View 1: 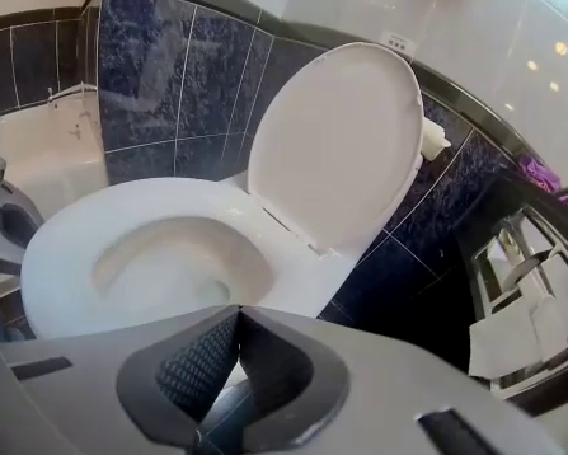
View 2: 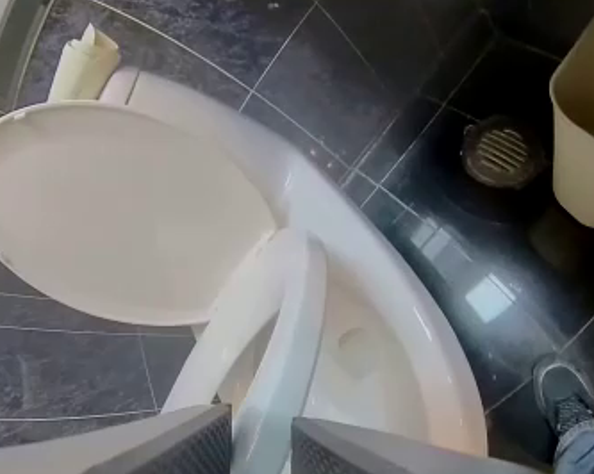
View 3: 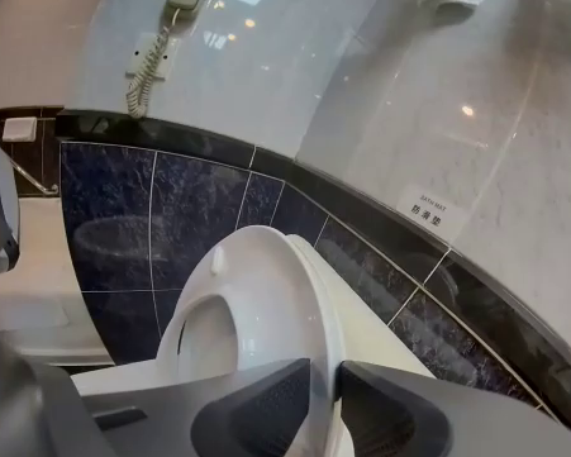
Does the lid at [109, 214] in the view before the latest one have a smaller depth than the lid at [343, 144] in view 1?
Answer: yep
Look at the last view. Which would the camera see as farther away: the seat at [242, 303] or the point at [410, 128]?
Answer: point at [410, 128]
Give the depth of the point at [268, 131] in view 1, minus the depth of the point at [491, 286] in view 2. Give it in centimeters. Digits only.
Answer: -10
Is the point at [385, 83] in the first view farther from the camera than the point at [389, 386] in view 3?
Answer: yep
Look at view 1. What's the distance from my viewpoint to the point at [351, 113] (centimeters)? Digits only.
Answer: 36
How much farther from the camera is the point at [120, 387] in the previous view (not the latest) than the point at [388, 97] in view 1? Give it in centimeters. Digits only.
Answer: 18
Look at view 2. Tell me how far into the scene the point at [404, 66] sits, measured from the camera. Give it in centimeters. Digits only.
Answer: 68
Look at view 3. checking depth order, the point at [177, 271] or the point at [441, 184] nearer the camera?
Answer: point at [441, 184]
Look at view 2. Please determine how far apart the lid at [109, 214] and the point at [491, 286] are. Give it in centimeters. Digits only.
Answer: 74
